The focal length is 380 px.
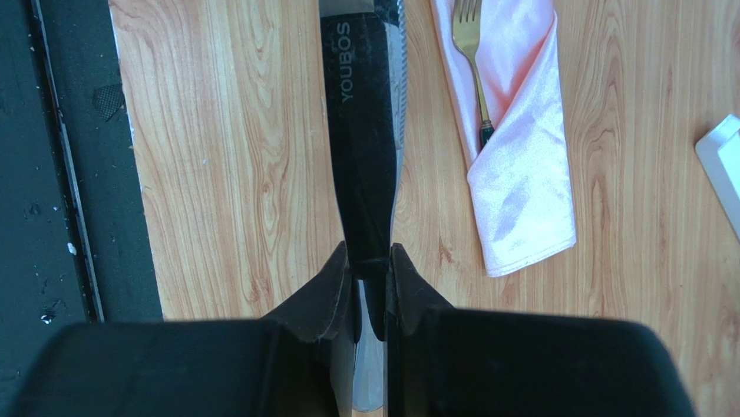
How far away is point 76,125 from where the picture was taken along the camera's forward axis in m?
0.218

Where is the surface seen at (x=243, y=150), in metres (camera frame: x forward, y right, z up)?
(0.245, -0.082, 0.037)

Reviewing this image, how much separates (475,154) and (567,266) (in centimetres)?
14.3

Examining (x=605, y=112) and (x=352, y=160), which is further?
(x=605, y=112)

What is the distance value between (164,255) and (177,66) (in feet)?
0.384

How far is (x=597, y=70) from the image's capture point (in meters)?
0.322

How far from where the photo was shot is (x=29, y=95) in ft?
0.675

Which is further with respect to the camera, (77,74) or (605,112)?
(605,112)

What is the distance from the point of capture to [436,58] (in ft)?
0.910

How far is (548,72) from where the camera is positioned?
0.285 metres

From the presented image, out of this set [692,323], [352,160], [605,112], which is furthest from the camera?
[692,323]

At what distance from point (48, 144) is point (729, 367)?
2.162 feet

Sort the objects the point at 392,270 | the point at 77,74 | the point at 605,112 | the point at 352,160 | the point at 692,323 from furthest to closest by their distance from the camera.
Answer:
the point at 692,323 → the point at 605,112 → the point at 77,74 → the point at 392,270 → the point at 352,160

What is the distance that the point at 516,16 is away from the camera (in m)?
0.272

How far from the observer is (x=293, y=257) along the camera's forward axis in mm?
264

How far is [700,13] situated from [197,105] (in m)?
0.443

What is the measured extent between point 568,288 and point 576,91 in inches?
6.81

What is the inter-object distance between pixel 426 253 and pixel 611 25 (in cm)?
25.1

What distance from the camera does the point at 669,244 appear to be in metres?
0.375

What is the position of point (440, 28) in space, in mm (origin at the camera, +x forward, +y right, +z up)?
(270, 51, 129)

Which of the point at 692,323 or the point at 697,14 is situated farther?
the point at 692,323

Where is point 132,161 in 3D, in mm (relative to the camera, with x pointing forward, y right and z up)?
(229, -145, 29)

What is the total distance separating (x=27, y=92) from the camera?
205 mm
